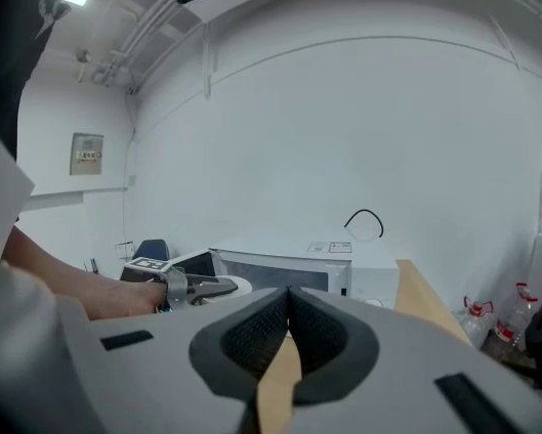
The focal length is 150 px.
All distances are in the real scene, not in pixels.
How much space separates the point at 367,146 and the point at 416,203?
0.37 metres

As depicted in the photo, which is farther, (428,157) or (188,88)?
(188,88)

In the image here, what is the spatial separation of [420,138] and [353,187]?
440mm

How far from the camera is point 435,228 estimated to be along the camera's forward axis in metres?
0.52

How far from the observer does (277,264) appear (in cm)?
31.3

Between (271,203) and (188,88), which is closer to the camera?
(271,203)

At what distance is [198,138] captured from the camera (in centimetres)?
109.5

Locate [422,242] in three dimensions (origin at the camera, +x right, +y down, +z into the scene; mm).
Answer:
(748, 139, 555)

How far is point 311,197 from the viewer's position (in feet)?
2.57

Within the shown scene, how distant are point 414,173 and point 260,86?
1043 millimetres

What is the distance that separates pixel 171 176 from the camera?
1295mm

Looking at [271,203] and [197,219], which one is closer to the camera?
[271,203]

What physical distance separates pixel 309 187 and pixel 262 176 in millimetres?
289

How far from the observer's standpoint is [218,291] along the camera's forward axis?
245 millimetres

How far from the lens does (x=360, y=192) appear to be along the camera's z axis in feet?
2.21

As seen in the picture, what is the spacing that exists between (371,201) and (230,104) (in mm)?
1102

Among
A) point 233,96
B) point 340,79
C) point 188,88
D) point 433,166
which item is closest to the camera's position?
point 433,166

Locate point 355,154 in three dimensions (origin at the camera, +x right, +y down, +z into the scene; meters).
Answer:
(0.409, -0.312, 0.655)

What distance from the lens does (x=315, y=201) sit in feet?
2.55

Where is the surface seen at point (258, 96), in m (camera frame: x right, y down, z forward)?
(-0.099, -0.766, 0.836)

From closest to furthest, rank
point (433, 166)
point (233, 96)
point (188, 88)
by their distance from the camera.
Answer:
point (433, 166), point (233, 96), point (188, 88)

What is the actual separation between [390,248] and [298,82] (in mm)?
1068

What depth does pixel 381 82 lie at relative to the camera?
1.709 feet
